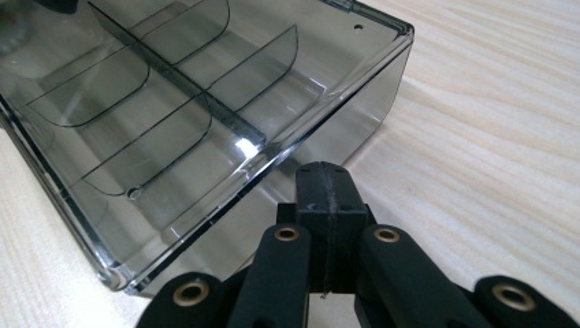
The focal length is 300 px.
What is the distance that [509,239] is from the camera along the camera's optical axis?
0.11m

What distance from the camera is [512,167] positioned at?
13.0 centimetres

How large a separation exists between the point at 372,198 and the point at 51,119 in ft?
0.57

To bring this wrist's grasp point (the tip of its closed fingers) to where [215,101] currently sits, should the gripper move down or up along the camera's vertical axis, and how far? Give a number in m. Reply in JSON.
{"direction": "up", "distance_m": 0.040}

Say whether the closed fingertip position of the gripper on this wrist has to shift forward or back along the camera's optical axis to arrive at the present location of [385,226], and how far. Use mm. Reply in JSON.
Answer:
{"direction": "back", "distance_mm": 42}

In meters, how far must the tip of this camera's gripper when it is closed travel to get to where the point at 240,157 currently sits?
0.04

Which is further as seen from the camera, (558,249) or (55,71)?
(55,71)

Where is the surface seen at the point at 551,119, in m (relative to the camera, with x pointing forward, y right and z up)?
(0.140, 0.125, 0.021)

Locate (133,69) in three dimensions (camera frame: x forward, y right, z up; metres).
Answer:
(0.179, -0.095, 0.058)

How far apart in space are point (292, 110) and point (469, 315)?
0.12 metres

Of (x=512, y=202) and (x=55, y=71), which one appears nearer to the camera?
(x=512, y=202)

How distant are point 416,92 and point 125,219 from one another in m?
0.15

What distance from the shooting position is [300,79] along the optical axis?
0.17 meters

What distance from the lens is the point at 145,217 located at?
11.1 centimetres

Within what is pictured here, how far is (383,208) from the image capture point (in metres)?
0.13

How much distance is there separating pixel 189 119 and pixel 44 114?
8.6cm

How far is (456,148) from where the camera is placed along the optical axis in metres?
0.14

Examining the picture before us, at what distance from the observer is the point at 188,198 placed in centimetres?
11.7

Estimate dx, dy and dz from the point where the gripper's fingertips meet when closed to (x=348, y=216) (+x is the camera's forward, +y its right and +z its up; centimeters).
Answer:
(-4.0, 0.5, -0.6)

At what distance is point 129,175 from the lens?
0.425 feet

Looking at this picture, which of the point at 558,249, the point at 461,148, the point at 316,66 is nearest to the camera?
the point at 558,249

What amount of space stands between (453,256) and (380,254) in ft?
0.23

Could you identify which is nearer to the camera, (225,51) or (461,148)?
(461,148)

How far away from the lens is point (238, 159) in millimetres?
130

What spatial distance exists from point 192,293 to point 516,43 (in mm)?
209

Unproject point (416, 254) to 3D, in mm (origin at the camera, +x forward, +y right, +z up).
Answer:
(61, 26, -19)

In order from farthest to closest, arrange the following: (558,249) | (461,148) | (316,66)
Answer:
(316,66), (461,148), (558,249)
